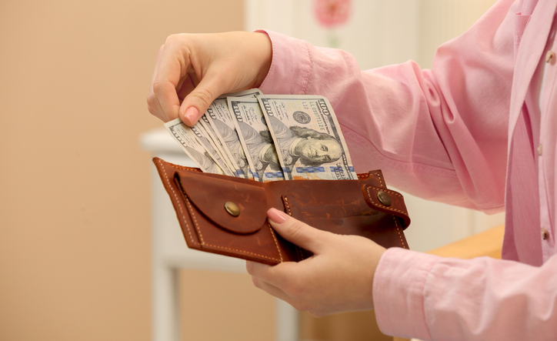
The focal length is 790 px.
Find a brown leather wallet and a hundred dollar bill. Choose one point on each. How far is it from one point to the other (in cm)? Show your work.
Brown leather wallet: at (303, 199), depth ~ 71.1 cm
Hundred dollar bill: at (307, 137), depth ~ 77.5 cm
Difference in the image plane ~ 5.9 cm
Depth difference = 77.5 - 71.1 = 6.4 cm
Distance = sqrt(difference in the image plane**2 + depth difference**2) = sqrt(5.9**2 + 6.4**2) = 8.7 cm
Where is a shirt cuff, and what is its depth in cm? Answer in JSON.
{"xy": [287, 65], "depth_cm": 76.4}
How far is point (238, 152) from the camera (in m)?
0.740
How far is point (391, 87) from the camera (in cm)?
81.9
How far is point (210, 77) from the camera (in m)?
0.728
